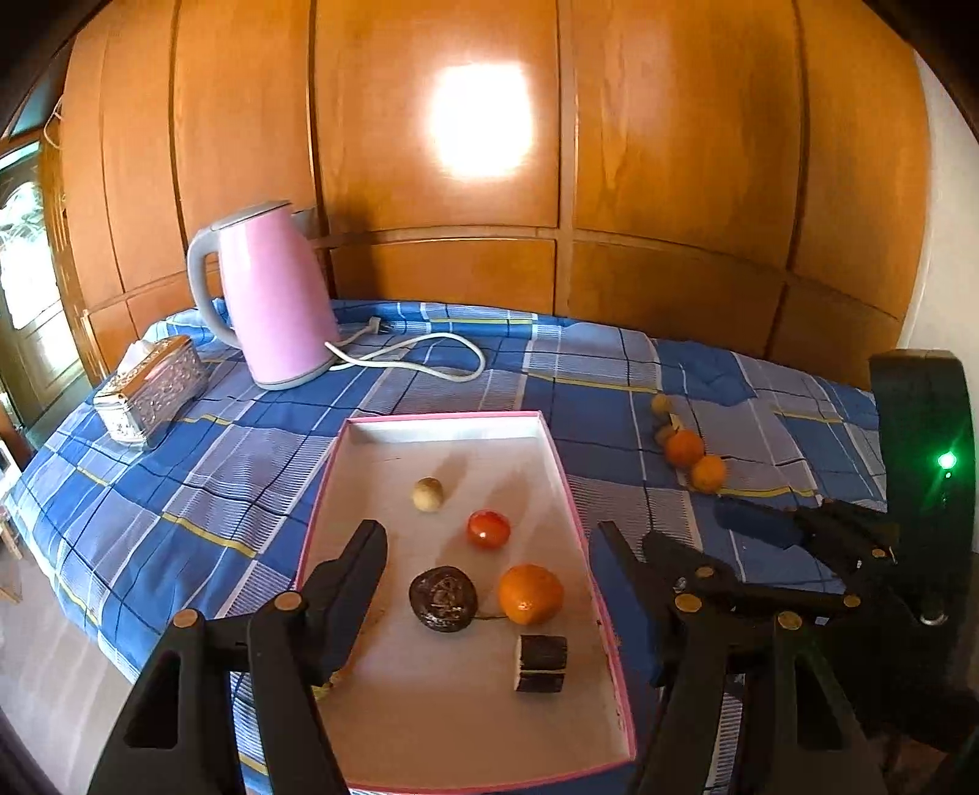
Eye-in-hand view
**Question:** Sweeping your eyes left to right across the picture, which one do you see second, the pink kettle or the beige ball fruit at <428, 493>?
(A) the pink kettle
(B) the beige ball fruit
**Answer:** B

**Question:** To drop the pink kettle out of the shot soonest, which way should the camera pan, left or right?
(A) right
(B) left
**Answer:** A

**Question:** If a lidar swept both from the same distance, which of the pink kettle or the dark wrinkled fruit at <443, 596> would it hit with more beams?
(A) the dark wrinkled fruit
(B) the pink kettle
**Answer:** B

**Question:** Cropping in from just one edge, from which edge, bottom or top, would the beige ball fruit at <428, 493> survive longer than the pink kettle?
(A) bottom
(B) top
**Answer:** B

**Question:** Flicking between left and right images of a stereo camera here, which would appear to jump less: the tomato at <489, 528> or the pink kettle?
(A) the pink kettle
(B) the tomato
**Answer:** A

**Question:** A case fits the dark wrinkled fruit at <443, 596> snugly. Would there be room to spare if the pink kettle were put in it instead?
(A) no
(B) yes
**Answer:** A

